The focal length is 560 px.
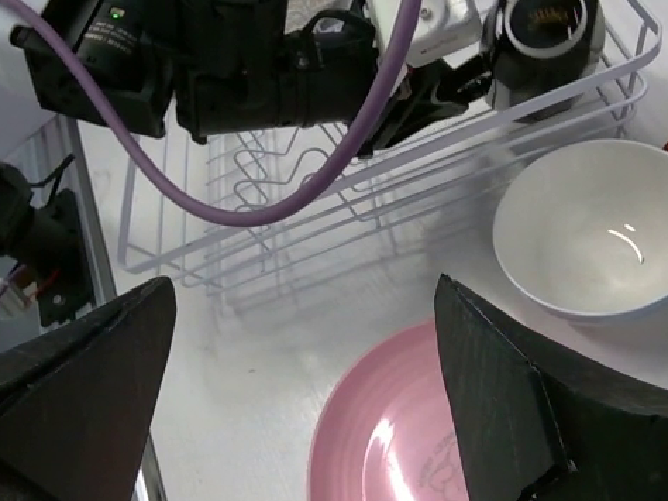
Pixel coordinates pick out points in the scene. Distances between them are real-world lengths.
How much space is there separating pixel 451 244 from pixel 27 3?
1.064 feet

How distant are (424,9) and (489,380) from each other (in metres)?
0.211

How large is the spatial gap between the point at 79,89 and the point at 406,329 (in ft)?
0.847

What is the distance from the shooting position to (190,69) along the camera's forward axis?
0.293 meters

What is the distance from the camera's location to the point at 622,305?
1.150ft

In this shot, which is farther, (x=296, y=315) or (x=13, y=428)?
(x=296, y=315)

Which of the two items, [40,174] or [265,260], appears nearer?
[265,260]

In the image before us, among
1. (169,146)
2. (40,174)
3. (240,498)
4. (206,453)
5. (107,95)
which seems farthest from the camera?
(40,174)

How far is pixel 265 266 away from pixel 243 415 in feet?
0.442

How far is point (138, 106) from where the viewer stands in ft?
0.985

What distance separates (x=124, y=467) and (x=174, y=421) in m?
0.393

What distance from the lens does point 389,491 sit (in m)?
0.370

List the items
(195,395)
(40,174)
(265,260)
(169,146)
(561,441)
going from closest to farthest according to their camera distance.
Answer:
1. (561,441)
2. (195,395)
3. (265,260)
4. (169,146)
5. (40,174)

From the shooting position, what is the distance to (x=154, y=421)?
0.492m

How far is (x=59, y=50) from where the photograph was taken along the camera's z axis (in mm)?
276

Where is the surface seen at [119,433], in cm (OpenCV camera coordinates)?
(-4.3, 3.7, 11.1)

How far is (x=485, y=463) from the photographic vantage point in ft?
0.346

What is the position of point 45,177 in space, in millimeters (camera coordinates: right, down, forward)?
(-392, -100, 737)

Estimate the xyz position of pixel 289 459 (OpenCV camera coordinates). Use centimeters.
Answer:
(-3.3, 15.5, 41.8)

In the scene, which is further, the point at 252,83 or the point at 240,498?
the point at 240,498

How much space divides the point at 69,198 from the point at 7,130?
23.5cm

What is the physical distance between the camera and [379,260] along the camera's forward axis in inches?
18.20

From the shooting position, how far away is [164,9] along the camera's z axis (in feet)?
0.866
